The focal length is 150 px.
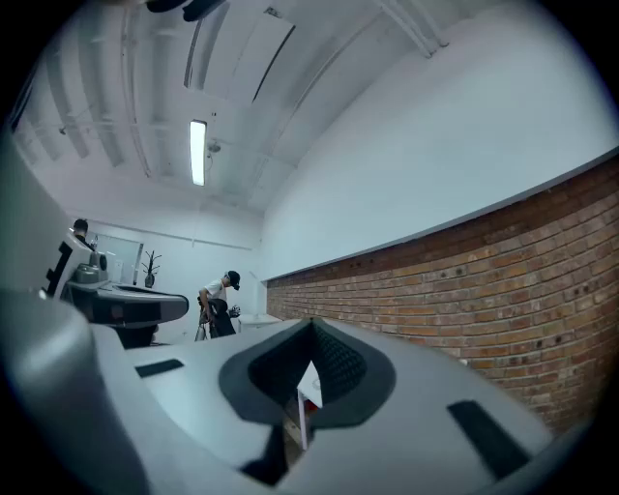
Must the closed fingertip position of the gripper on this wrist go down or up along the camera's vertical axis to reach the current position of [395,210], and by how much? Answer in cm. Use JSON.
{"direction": "up", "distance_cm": 26.7}

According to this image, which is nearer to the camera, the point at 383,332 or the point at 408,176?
the point at 408,176

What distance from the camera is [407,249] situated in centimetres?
81.0

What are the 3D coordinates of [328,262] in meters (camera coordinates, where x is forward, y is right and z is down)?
(1.263, 0.152, 0.137)

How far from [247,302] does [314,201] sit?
2454mm

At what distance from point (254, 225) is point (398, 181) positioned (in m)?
3.225

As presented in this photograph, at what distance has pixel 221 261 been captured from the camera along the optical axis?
274.3cm

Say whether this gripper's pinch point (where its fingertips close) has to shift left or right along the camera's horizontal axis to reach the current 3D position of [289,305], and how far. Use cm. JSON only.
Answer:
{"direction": "left", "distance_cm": 29.4}

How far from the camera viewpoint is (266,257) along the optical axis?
275.1cm

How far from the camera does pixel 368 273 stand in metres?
1.031

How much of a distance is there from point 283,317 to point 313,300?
0.850 meters

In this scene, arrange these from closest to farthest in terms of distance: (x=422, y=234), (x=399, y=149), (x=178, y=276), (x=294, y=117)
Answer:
1. (x=422, y=234)
2. (x=399, y=149)
3. (x=294, y=117)
4. (x=178, y=276)

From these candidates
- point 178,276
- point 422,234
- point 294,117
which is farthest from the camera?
point 178,276

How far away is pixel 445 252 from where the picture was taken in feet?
2.025

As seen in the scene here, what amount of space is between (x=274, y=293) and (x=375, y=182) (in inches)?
92.93

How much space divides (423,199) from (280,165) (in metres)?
2.240

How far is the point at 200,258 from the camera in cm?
251.7

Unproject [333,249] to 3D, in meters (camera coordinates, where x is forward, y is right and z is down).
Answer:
(1.186, 0.182, 0.025)

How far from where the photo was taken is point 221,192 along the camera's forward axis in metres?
2.804

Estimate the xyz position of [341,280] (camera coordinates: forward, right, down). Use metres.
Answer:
(1.240, 0.269, 0.297)

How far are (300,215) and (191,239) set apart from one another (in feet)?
7.887

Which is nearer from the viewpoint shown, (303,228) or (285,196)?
(303,228)

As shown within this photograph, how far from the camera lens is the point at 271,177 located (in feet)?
8.181

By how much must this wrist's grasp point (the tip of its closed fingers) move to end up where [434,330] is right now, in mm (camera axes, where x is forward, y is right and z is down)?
(468, 664, 390)

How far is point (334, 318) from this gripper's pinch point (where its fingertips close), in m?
1.287

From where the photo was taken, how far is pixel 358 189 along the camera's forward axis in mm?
1047

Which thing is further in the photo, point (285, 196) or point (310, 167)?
point (285, 196)
